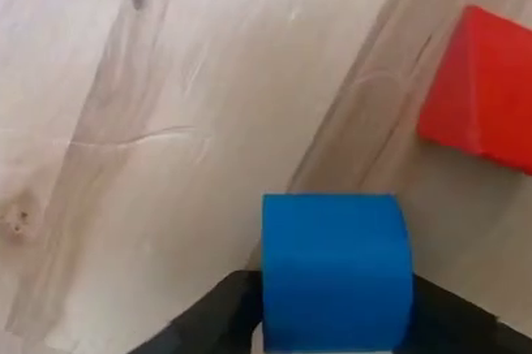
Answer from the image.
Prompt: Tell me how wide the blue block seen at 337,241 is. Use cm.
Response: About 2.7cm.

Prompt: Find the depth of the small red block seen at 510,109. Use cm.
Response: Roughly 7.2cm from the viewpoint.

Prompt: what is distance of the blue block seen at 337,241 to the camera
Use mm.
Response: Estimated at 78mm.

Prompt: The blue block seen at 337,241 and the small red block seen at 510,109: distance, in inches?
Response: They're about 1.5in apart.

